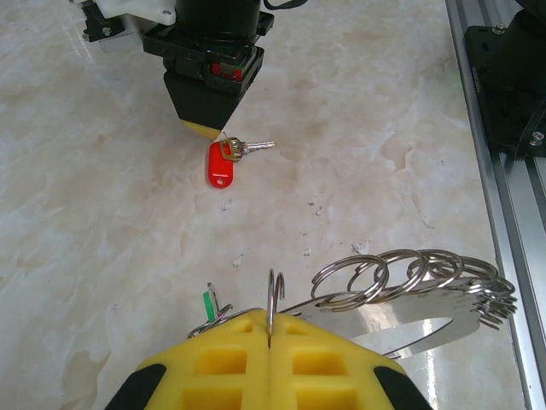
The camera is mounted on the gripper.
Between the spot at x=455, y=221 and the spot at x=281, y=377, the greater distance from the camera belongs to the spot at x=455, y=221.
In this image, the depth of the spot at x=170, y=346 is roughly 227 mm.
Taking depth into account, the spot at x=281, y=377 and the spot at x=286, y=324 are 23 mm apart.
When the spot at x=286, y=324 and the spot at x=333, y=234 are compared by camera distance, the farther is the spot at x=333, y=234.
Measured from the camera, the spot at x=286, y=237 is 269 mm away.
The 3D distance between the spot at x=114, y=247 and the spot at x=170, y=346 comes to 93 mm.
